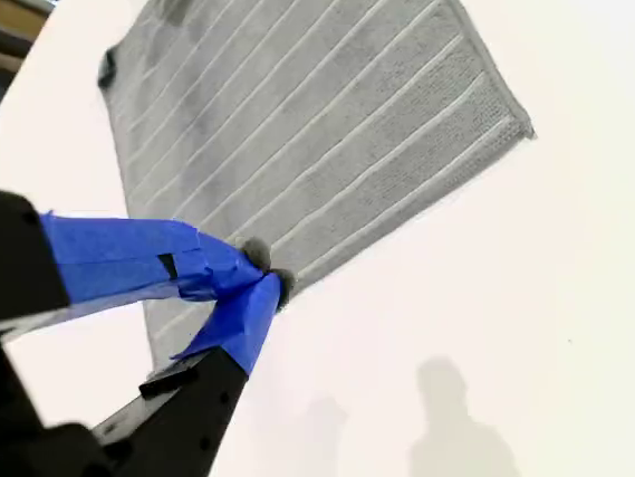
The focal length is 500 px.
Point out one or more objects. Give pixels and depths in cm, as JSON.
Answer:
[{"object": "towel", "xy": [307, 106], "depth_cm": 29.1}]

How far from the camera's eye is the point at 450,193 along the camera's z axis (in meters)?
0.226

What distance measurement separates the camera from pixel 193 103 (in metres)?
0.367

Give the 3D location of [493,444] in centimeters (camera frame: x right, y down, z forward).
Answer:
(6.9, 8.0, 20.0)

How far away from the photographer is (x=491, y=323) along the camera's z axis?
0.207m

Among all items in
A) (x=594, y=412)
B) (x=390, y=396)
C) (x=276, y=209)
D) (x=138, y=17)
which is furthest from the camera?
(x=138, y=17)

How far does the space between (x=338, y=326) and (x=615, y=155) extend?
0.467 ft

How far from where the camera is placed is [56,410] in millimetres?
441

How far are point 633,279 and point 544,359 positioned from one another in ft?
0.138

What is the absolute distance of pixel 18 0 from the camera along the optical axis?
1.903 metres

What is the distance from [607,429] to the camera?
17.6cm

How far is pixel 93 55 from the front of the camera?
505mm

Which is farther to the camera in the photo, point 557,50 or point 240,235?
point 240,235

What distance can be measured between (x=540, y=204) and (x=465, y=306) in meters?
0.051

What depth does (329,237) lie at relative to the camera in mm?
267

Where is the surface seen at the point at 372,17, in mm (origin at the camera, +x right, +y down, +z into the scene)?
(29, -118, 269)

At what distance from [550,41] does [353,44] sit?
10.5 cm

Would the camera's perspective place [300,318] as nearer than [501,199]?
No
